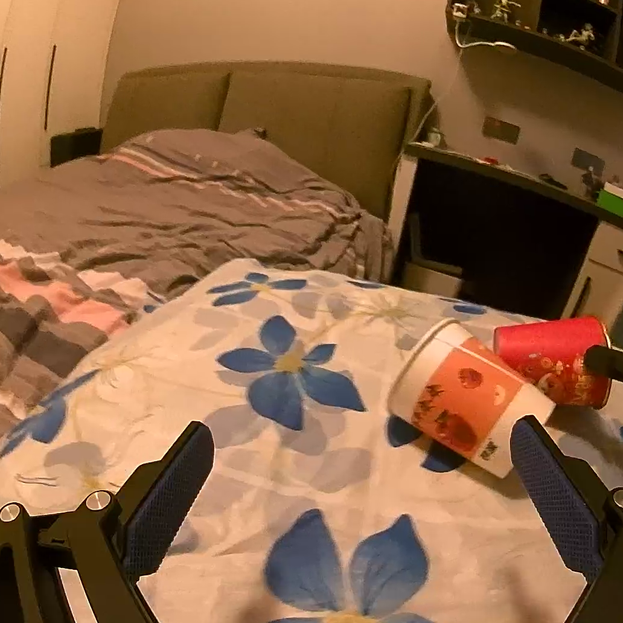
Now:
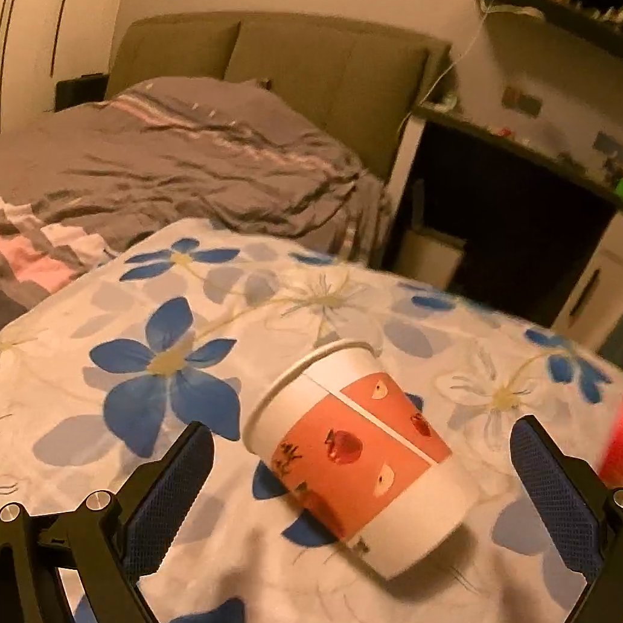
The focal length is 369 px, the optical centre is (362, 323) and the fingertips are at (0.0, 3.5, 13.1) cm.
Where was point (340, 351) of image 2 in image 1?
[451, 324]
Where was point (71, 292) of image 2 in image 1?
[162, 318]
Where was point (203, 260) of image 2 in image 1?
[280, 288]
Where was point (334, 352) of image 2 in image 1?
[448, 325]
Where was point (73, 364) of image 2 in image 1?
[204, 369]
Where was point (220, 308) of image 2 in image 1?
[314, 322]
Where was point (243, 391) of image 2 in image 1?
[356, 378]
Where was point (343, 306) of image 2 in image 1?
[407, 316]
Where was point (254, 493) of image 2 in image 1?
[390, 443]
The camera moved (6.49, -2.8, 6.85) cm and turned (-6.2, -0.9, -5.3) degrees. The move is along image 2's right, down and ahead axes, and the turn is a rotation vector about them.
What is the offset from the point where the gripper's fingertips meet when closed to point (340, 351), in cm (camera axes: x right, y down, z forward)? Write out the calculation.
Same point in image 1: (451, 324)
Lens distortion: small
With the camera's turn undone = (451, 324) rotated by (6.2, 0.9, 5.3) degrees = (459, 292)
Shift in x = 459 - 340 = 119 px
Pixels from centre = 459 - 362 = 97 px
Depth = (focal length * move right - pixels from centre * move ahead) / shift = (369 * 6.49 - 97 * 6.85) / 119 = (2394.81 - 664.45) / 119 = 1730.36 / 119 = 14.5 cm
Right of the camera = (x - centre x) * depth / focal length = (340 - 362) * 14.5 / 369 = -0.9 cm
Down from the camera = (y - centre y) * depth / focal length = (351 - 323) * 14.5 / 369 = 1.1 cm
From the fingertips = (right, down, depth) - fingertips = (-0.9, 1.1, 14.5) - (0.0, 3.5, 13.1) = (-0.9, -2.4, 1.4) cm
Between the fingers? no
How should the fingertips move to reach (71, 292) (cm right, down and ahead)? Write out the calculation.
Same point in image 1: (162, 318)
Lens distortion: too large to triangulate
Estimated depth ≈ 22.4 cm
Right of the camera ≈ -23.1 cm
Down from the camera ≈ -2.5 cm
From the fingertips = (right, down, depth) - fingertips = (-23.1, -2.5, 22.4) - (0.0, 3.5, 13.1) = (-23.1, -6.0, 9.3) cm
Between the fingers? no
